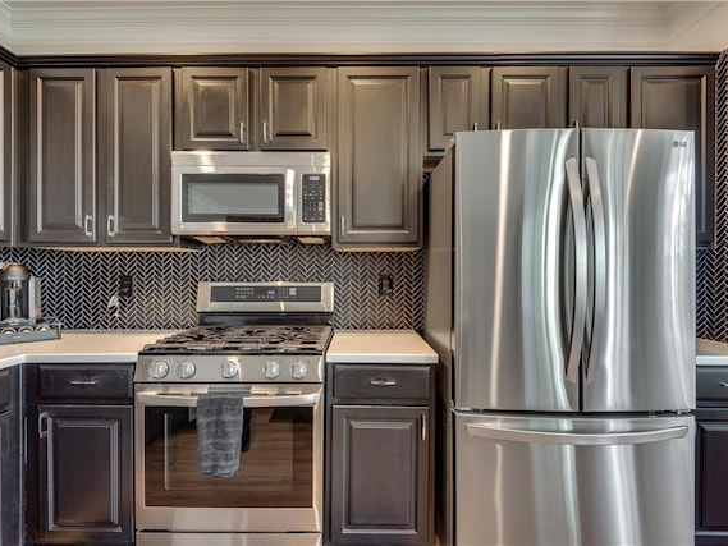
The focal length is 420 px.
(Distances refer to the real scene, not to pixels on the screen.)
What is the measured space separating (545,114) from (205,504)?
2.35m

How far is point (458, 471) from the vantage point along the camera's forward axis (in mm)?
1603

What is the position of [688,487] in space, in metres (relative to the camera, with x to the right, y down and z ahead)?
(1.21, 0.80, 1.60)

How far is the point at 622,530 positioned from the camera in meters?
1.57

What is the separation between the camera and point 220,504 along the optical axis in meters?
1.71

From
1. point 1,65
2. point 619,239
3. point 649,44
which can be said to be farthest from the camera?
point 649,44

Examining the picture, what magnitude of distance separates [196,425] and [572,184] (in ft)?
5.60

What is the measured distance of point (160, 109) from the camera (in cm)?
204

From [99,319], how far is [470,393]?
81.7 inches

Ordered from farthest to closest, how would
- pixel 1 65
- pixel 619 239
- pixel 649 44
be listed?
pixel 649 44 → pixel 1 65 → pixel 619 239

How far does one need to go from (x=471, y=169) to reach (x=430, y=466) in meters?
1.20

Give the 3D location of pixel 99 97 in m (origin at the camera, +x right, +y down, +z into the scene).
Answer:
(-1.31, -0.87, 2.03)

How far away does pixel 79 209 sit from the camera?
2.04 m

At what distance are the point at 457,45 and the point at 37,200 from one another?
2.31m

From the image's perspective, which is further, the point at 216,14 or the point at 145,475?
the point at 216,14

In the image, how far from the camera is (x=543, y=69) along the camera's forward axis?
207 cm

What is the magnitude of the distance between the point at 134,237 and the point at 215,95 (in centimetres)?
81

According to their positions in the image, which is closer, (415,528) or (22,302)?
(415,528)

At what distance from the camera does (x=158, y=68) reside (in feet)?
6.65

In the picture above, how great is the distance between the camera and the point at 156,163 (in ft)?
6.70

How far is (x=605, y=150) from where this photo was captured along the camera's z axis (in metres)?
1.55

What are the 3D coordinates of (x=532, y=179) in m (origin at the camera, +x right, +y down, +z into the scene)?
(0.61, -0.34, 1.54)
